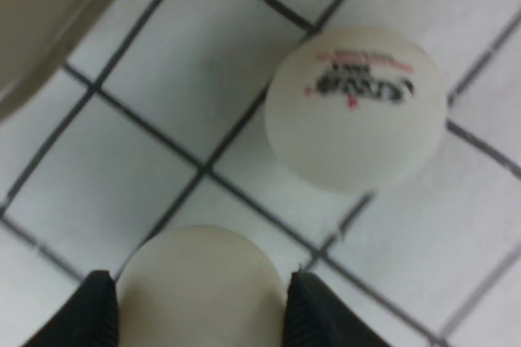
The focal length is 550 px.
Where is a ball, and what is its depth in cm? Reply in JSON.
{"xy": [354, 109], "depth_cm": 11.3}
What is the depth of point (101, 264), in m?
0.159
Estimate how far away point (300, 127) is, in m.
0.121
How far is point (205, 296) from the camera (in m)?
0.110
